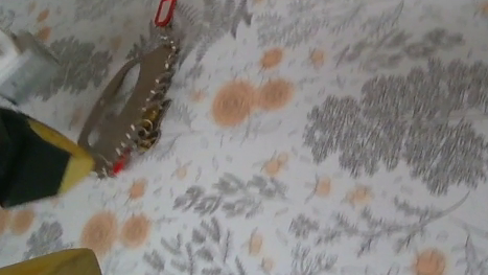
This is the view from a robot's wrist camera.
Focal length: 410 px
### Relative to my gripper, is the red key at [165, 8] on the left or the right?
Should be left.

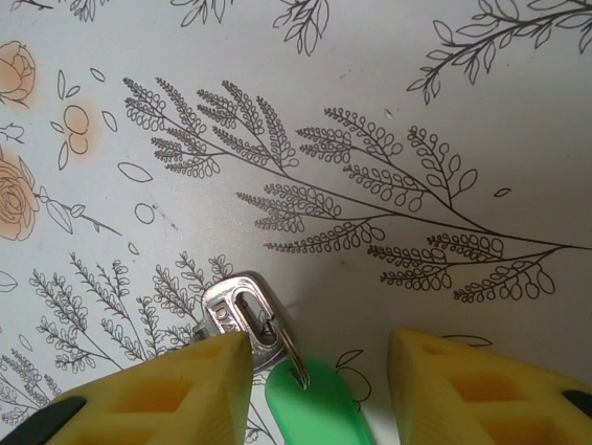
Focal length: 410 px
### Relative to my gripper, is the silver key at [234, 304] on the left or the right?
Should be left.

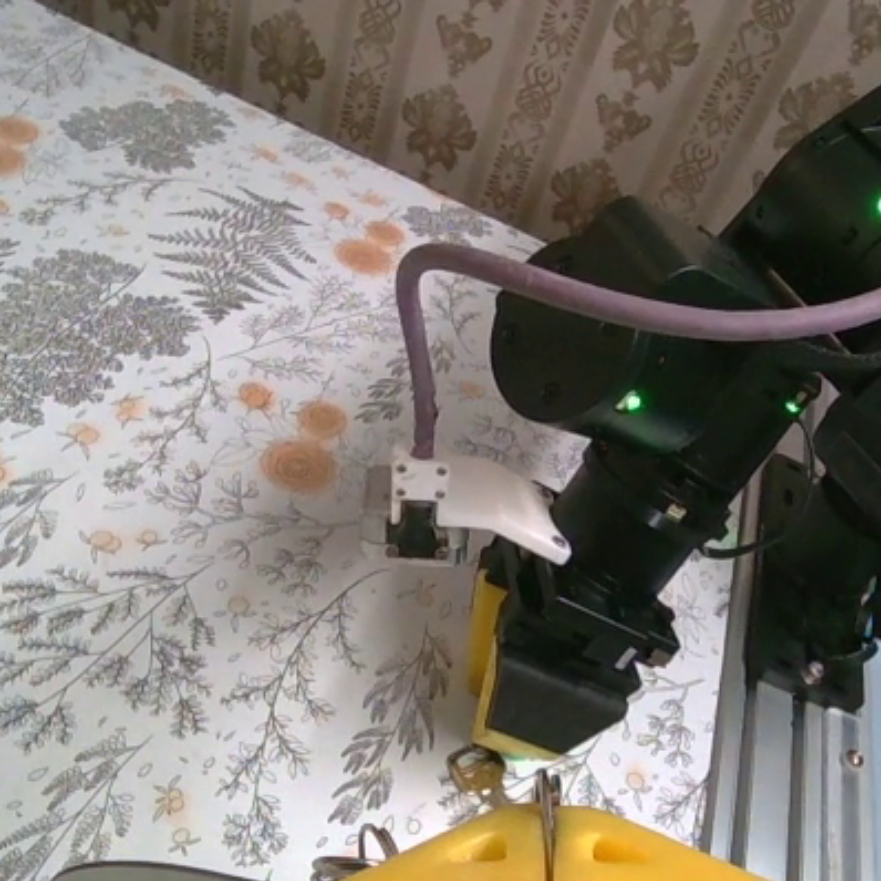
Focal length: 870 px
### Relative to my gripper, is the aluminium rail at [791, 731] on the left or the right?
Should be right.

